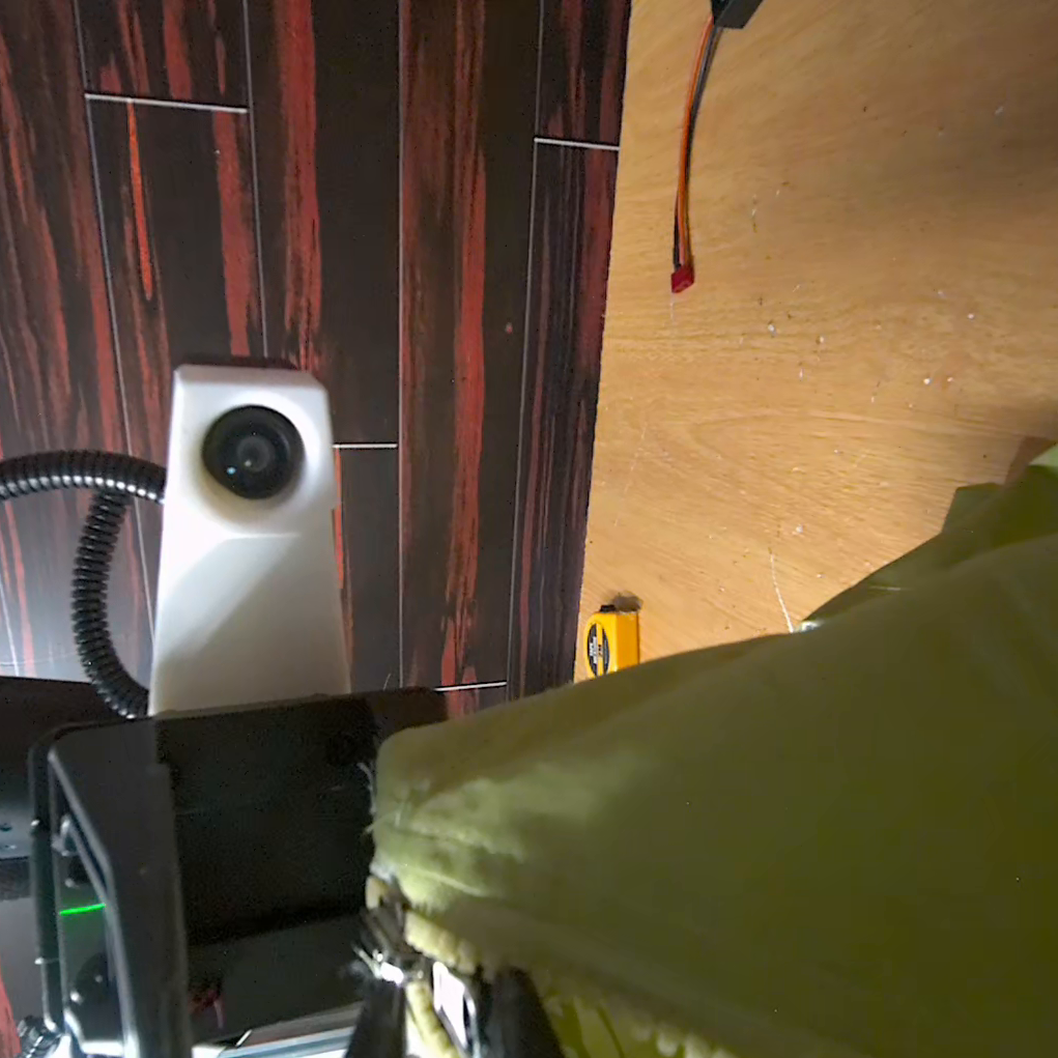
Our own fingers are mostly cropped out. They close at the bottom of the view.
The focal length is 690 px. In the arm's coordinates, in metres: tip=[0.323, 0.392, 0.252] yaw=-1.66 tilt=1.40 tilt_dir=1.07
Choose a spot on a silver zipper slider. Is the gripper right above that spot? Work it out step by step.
Silver zipper slider: at (459, 1017)
Going straight down, the gripper lands at: (430, 1011)
Gap right in the picture ≈ 0.007 m
Gap up in the picture ≈ 0.003 m
Picture right, in the arm's axes = (cos(yaw), sin(yaw)) = (cos(-1.66), sin(-1.66)) = (-0.089, -0.996)
Picture up, in the arm's axes = (-sin(yaw), cos(yaw)) = (0.996, -0.089)
Move = gap right × picture right + gap up × picture up = 0.007 × (-0.089, -0.996) + 0.003 × (0.996, -0.089) = (0.002, -0.007) m
Target = tip + move = (0.323, 0.392) + (0.002, -0.007) = (0.325, 0.385) m
Length of the move = √(0.002² + (-0.007)²) = 0.007 m
Lined up (within 0.02 m)? 0.007 < 0.02, so yes
